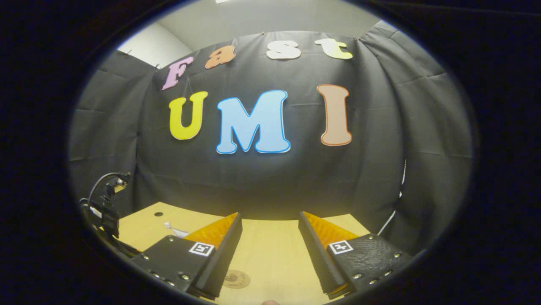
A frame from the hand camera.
* **the surface at (340, 150) → the surface at (224, 145) length:** 53.4 centimetres.
* **further back: the surface at (340, 150) or the surface at (224, 145):** The surface at (224, 145).
* **camera-to-surface at (335, 181) distance:** 53.7 centimetres.
* **depth of the surface at (285, 212):** 58.0 centimetres.
* **3D dist the surface at (166, 204) to the surface at (335, 181):** 91.6 centimetres.
* **point-to-point distance the surface at (285, 212)–the surface at (376, 168):** 47.7 centimetres.
